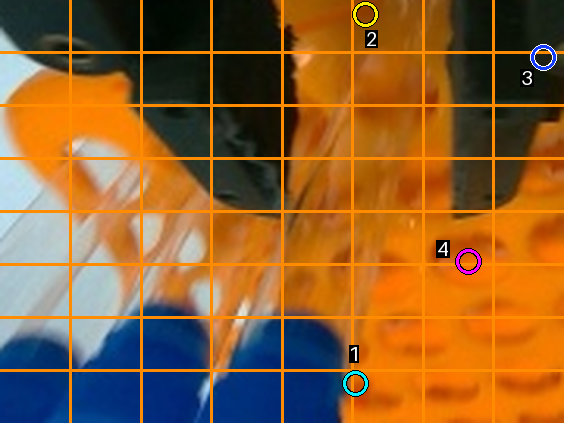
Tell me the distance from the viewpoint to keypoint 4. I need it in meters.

Looks like 0.148 metres.

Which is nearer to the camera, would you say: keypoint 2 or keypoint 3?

keypoint 3

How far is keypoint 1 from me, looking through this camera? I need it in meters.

Estimated at 0.192 metres.

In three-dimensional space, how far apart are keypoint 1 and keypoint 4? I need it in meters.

Around 0.061 metres.

